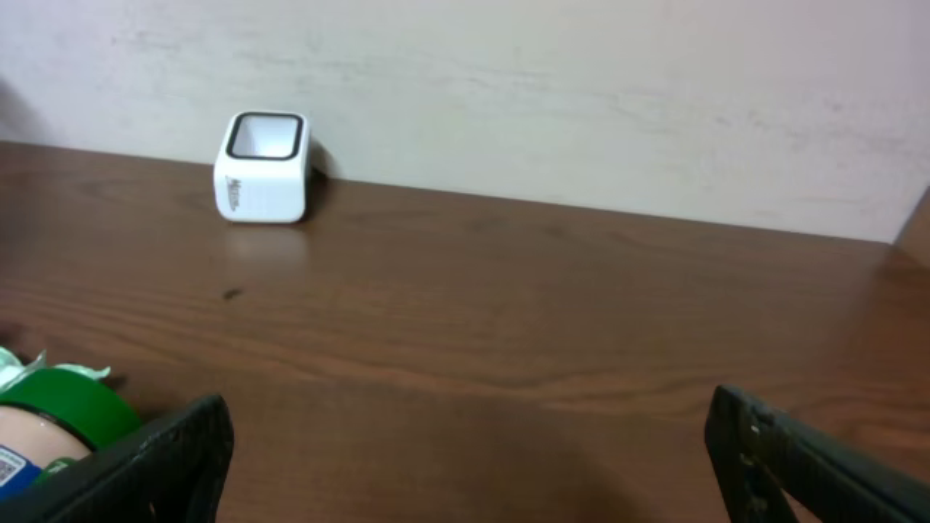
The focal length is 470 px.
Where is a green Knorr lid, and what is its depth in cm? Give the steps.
Pixel: (55, 392)
Edges: (63, 425), (86, 378)
Size in the image = √((86 - 63)² + (425 - 378)²) = 52 px
Actual size ≈ 2.3 cm
Depth = focal length × actual size / size in the image = 470 × 2.3 / 52 = 20.8 cm
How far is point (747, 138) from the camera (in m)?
0.556
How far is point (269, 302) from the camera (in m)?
0.383
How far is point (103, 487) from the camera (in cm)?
6.3
